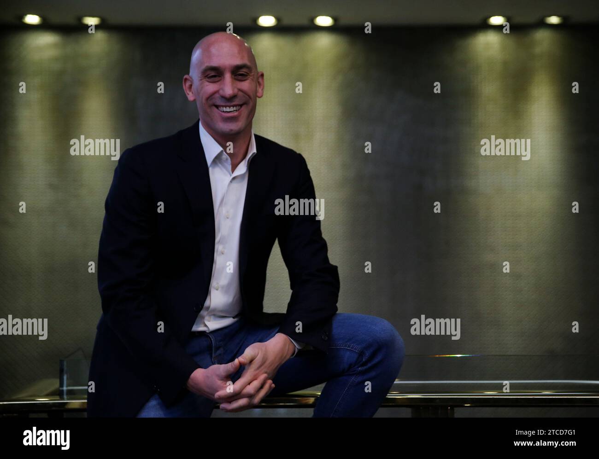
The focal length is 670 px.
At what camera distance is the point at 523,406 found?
5.72 ft

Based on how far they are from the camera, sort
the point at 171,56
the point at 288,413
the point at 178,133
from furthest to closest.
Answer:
1. the point at 171,56
2. the point at 288,413
3. the point at 178,133

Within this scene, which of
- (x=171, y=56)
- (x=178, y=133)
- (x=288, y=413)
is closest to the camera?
(x=178, y=133)

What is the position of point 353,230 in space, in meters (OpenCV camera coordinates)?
(0.28, 0.01, 3.51)

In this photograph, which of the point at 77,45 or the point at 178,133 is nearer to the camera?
the point at 178,133

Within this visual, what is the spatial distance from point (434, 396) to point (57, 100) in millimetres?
2589

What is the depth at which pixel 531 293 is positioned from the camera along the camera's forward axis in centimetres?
354

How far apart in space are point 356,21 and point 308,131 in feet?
2.04

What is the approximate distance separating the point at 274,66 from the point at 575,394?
7.65ft

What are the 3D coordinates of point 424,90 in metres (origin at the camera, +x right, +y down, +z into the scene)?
(0.65, -0.72, 3.49)

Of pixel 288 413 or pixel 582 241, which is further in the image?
pixel 582 241

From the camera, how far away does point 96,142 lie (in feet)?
11.7

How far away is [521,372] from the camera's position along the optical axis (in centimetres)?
190

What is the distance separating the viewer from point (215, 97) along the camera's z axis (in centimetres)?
166

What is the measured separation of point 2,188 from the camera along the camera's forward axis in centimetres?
346

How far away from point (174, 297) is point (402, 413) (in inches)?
91.8

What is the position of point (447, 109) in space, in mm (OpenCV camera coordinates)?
(771, -625, 3502)

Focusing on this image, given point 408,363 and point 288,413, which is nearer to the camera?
point 408,363

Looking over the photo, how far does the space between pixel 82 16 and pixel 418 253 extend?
2.14 metres

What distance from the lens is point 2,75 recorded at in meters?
3.48

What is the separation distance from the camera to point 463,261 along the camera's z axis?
3521 mm

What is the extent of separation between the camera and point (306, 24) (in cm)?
350
